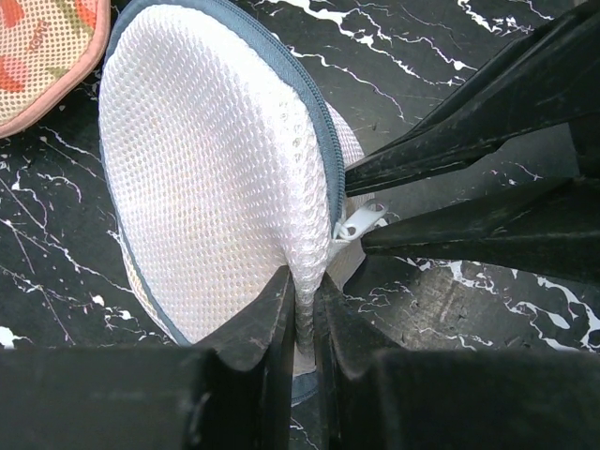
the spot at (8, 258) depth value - 11.3 inches
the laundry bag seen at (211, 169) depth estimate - 6.1 inches
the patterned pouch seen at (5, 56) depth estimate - 10.4 inches
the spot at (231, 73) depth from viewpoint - 4.8 inches
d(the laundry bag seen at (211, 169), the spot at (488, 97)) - 3.9 inches
